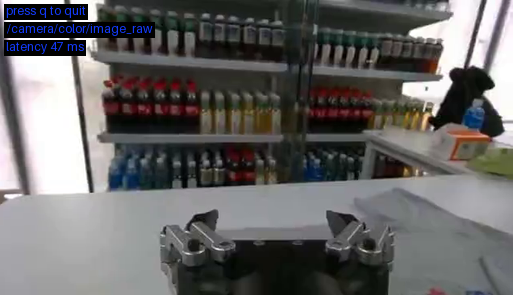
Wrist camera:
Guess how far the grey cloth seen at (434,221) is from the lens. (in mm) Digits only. 521
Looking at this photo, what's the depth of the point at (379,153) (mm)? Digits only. 1593
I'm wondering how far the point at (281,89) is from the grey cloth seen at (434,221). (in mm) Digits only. 1030
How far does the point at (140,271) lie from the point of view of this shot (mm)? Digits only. 350
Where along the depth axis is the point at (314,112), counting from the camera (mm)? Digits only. 1448
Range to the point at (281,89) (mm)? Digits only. 1420
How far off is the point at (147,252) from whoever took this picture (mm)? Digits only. 387
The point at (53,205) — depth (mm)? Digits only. 492
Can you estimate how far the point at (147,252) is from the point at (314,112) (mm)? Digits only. 1213
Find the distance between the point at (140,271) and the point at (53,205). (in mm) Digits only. 271
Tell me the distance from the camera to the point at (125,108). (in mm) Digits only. 1219
